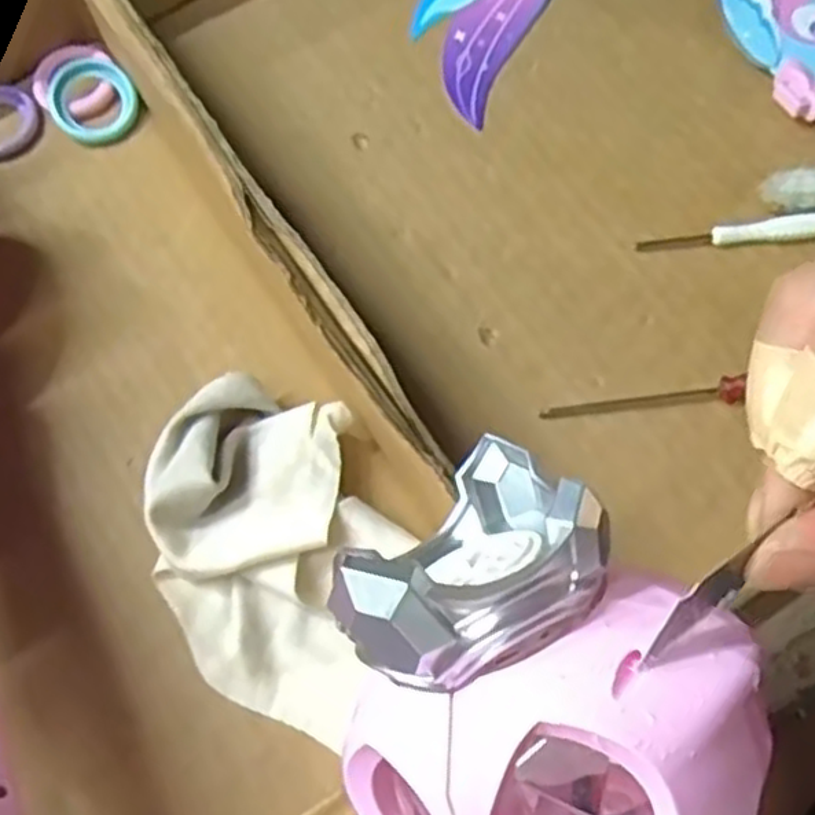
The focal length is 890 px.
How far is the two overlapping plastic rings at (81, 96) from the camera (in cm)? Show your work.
Opposite edges: (35, 96), (140, 96)
Actual size: about 4.7 cm
Size in the image = 140 - 35 = 105 px
Depth = focal length * actual size / size in the image = 890 * 4.7 / 105 = 39.8 cm
